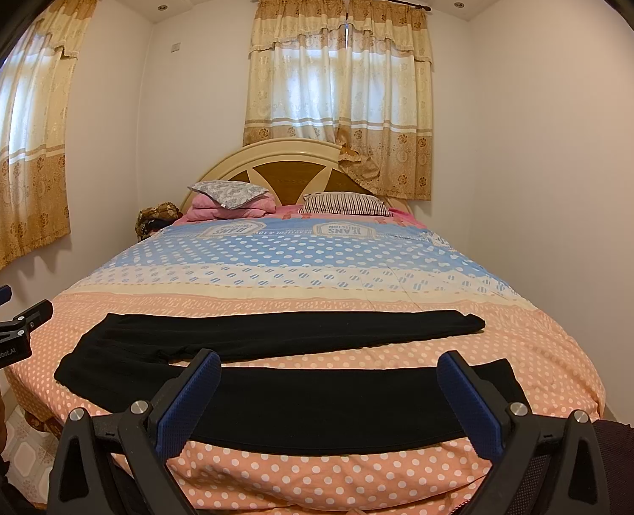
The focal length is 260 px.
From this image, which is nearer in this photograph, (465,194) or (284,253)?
(284,253)

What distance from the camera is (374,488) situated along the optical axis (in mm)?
206

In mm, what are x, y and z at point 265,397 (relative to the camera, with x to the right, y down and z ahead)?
(-73, 189, 314)

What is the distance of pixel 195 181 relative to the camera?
1.980m

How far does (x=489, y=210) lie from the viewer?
5.655 feet

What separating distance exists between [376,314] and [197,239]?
98.0 cm

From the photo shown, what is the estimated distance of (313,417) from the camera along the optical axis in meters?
0.290

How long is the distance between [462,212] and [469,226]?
153mm

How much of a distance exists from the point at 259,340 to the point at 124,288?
564 millimetres

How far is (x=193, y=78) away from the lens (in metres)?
1.707

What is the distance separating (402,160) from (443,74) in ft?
3.187

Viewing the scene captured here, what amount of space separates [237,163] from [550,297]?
2386 millimetres

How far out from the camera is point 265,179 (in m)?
1.964

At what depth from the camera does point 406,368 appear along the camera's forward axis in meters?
0.347

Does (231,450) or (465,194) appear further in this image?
(465,194)

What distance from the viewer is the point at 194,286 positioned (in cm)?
67.8

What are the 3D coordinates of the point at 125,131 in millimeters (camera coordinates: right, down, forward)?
(-1685, -1143, 1639)

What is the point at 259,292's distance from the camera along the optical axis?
0.661m

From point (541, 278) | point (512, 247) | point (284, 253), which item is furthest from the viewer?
point (512, 247)

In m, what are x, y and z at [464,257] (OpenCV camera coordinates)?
(0.616, -0.009, 0.975)

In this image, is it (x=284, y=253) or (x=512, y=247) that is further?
(x=512, y=247)

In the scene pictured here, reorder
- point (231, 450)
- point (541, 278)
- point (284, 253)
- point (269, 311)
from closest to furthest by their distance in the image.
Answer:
point (231, 450)
point (269, 311)
point (284, 253)
point (541, 278)

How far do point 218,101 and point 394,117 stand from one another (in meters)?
1.446
